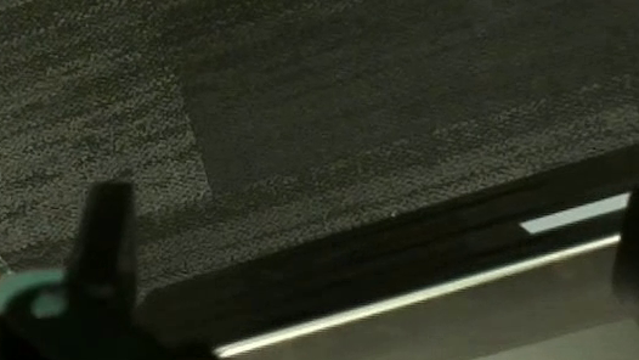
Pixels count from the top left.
The camera sees the spot at (186, 229) at a depth of 109.4 cm.
The camera sees the spot at (292, 60) at a depth of 107.9 cm.
The camera sees the spot at (253, 156) at a depth of 108.7 cm.
The camera sees the spot at (67, 206) at a depth of 109.1 cm.
The camera sees the spot at (216, 49) at a depth of 107.7 cm.
The camera sees the spot at (182, 251) at a depth of 109.6 cm.
Taking depth into account, the spot at (292, 60) and the spot at (216, 49) are 9.3 cm apart.
The spot at (259, 85) lies at roughly 108.1 cm from the camera.
